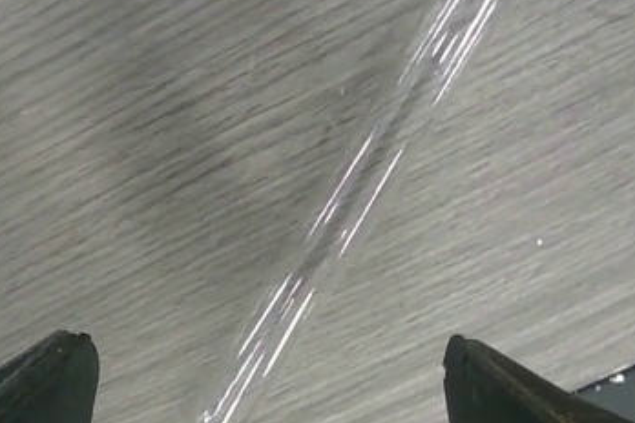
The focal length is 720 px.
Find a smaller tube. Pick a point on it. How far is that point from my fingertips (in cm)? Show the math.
Where the fingertips would meet: pixel (268, 356), depth ≈ 14.9 cm
Smaller tube: pixel (458, 19), depth ≈ 18.3 cm
Ahead = object depth - fingertip depth = 18.3 - 14.9 = 3.4 cm
Right of the fingertips ≈ 4.8 cm
Down from the fingertips ≈ -8.2 cm
Total distance = √(ahead² + right² + down²) = √(3.4² + 4.8² + (-8.2)²) = 10.1 cm
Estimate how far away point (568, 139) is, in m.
0.199
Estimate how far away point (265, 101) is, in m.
0.188
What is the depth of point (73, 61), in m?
0.179
